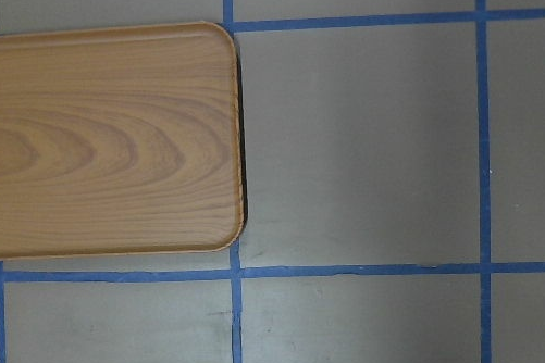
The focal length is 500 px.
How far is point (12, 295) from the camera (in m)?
0.509
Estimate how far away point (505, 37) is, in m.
0.476
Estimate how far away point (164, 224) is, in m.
0.495
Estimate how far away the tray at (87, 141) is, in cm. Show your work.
Actual size ≈ 22.1 cm
Opposite edges: (82, 30), (93, 254)
Size in pixels = sqrt((93 - 82)^2 + (254 - 30)^2) = 224 px
Distance = focal length * actual size / size in pixels = 500 * 22.1 / 224 = 49.3 cm
